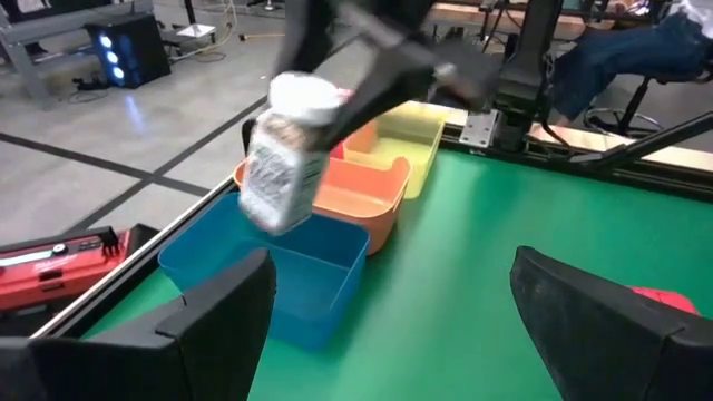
<question>Could you estimate how far the point at 453,355 is from the camera? Tell me briefly.</question>
<answer>34.7 cm or so.</answer>
<question>is the point at 193,305 behind the blue bin located at 308,284 depth-wise
Reply YES or NO.</question>
<answer>NO.</answer>
<question>Please tell me the depth of the white-capped spice jar located at 281,157 as seen from the camera. Tell me briefly.</question>
<answer>Maybe 23.4 cm.</answer>
<question>How far from the camera would you say the point at 567,341 is? Tell me briefly.</question>
<answer>Estimated at 8.1 cm.</answer>
